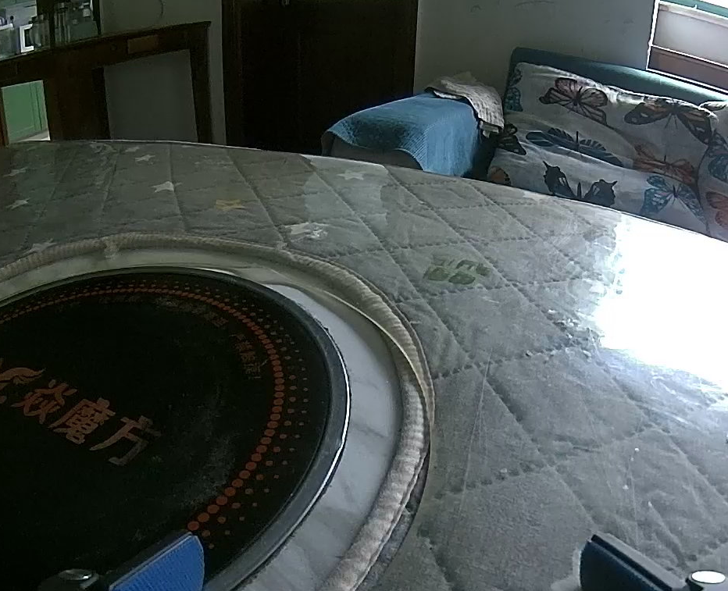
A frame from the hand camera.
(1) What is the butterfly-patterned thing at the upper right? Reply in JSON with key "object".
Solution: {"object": "cushion"}
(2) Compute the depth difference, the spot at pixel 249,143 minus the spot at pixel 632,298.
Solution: ~2.25 metres
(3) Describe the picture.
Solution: A gripper's view over a table with a grey quilted cover under a clear layer and a round black panel with orange markings set into it, with a blue-covered seat and patterned cushions behind.
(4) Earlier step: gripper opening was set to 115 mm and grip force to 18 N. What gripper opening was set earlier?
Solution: The gripper opening was set to 115 mm.
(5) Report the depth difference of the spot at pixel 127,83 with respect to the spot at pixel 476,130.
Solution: ~1.07 metres
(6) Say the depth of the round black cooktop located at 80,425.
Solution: ~0.20 metres
